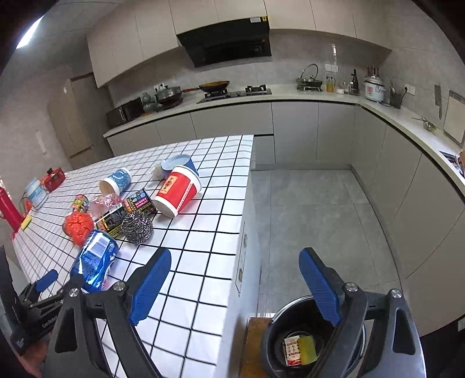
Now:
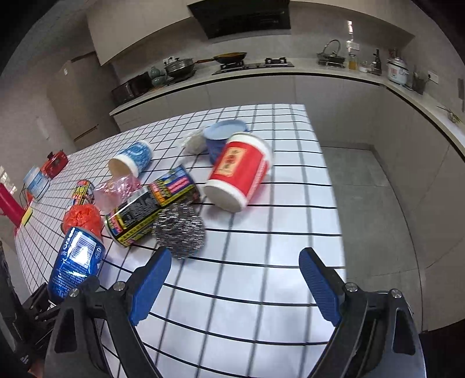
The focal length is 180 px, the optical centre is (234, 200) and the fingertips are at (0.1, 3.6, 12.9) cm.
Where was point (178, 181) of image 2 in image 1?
[141, 200]
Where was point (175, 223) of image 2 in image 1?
[134, 222]
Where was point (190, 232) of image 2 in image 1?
[142, 229]
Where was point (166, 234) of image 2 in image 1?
[128, 229]
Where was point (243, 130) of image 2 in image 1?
[186, 162]
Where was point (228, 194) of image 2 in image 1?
[166, 206]
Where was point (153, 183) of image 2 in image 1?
[125, 201]
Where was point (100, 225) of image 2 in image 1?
[92, 228]
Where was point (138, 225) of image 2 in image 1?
[116, 227]
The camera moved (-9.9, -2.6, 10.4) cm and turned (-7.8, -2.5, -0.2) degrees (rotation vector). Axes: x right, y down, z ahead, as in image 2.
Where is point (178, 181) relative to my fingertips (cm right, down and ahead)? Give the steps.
In image 1: (141, 200)
Lens distortion: too large to triangulate
Estimated depth ≈ 20.6 cm
Right of the camera ≈ -6.7 cm
Down from the camera ≈ -2.2 cm
From the fingertips = (right, down, depth) - fingertips = (-6.7, -2.2, 20.6) - (0.1, 3.6, 12.9) = (-6.8, -5.8, 7.7) cm
Would the fingertips close on that exact spot? no
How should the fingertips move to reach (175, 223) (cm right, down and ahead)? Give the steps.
In image 1: (134, 222)
Lens distortion: too large to triangulate
Estimated depth ≈ 16.7 cm
Right of the camera ≈ -5.7 cm
Down from the camera ≈ 2.2 cm
From the fingertips = (right, down, depth) - fingertips = (-5.7, 2.2, 16.7) - (0.1, 3.6, 12.9) = (-5.8, -1.4, 3.8) cm
Would the fingertips close on that exact spot? no
